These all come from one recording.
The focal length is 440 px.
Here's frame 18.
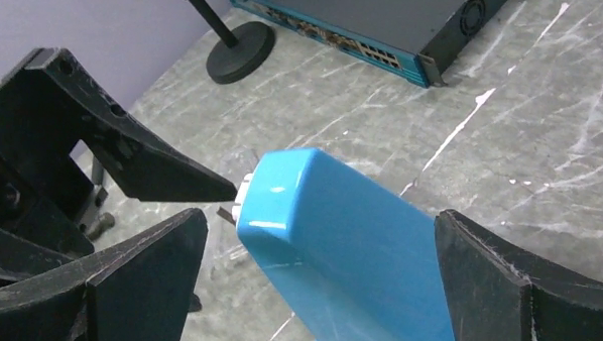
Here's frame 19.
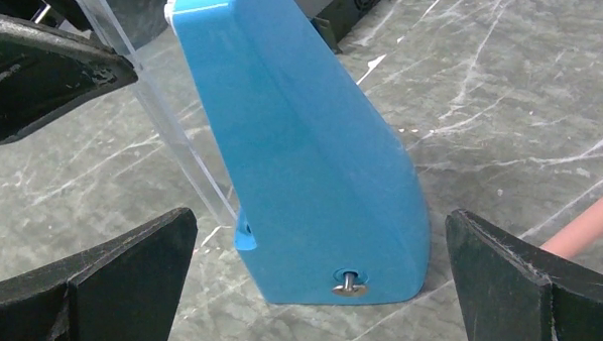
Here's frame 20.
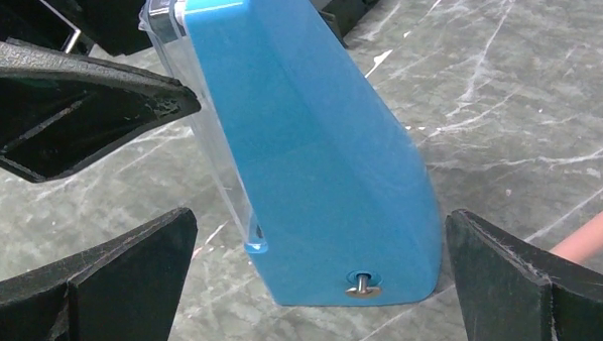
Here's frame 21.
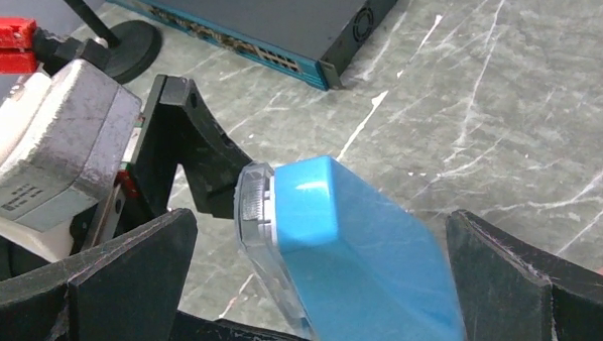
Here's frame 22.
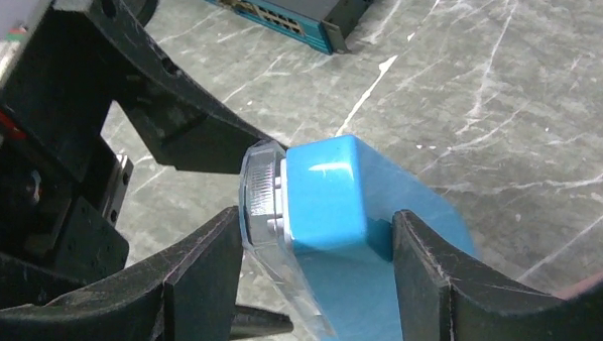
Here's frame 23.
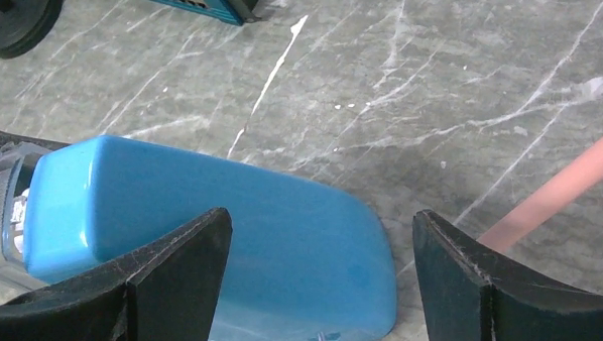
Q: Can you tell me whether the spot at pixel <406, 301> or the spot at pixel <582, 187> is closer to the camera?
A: spot at pixel <582, 187>
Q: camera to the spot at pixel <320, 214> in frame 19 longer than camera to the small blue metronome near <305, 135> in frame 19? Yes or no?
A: Yes.
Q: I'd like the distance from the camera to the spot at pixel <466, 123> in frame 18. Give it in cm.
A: 37
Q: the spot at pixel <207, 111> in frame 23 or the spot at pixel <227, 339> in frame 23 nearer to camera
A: spot at pixel <227, 339> in frame 23
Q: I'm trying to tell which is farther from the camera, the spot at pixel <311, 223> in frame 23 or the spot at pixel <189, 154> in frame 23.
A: spot at pixel <311, 223> in frame 23
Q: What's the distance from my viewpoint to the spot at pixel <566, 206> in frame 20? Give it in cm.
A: 26
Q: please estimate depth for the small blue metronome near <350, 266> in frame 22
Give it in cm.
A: 14
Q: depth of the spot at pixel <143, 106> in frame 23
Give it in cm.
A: 42
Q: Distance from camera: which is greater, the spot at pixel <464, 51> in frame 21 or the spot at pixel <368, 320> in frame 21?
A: spot at pixel <464, 51> in frame 21
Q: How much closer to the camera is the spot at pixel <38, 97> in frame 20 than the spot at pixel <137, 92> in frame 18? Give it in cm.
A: 57
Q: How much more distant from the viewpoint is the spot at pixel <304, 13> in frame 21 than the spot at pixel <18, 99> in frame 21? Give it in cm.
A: 33
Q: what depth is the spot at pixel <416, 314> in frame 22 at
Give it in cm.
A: 10
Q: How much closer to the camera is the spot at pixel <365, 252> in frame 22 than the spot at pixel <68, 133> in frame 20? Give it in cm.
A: 5
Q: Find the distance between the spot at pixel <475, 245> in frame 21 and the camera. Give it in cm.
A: 12
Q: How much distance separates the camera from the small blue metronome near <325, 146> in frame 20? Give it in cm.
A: 18
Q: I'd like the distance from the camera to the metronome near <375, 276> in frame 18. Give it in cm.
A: 17
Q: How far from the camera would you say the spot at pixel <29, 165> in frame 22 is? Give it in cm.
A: 16
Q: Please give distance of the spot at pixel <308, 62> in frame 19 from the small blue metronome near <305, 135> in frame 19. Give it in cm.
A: 3
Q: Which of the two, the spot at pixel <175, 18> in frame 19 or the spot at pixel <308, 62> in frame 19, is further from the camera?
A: spot at pixel <308, 62> in frame 19
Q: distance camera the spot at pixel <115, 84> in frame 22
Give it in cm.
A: 18
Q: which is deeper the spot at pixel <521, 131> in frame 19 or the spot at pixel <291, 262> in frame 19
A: spot at pixel <521, 131> in frame 19
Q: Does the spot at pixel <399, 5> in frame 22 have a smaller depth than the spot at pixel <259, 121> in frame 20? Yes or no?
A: No.
